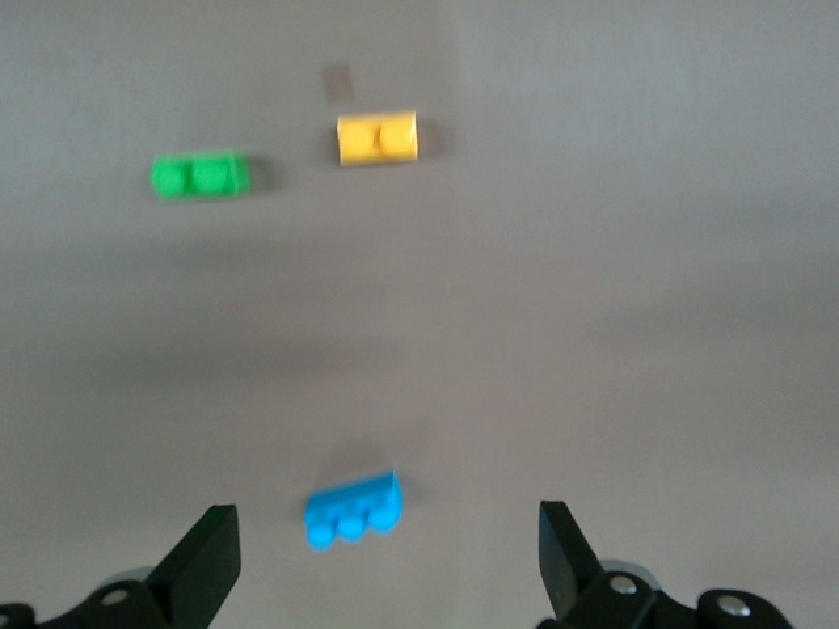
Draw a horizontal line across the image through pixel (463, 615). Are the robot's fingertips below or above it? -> above
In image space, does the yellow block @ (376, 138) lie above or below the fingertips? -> above
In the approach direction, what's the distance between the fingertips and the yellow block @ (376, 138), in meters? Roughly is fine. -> 0.26
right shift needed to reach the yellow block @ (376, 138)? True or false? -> false
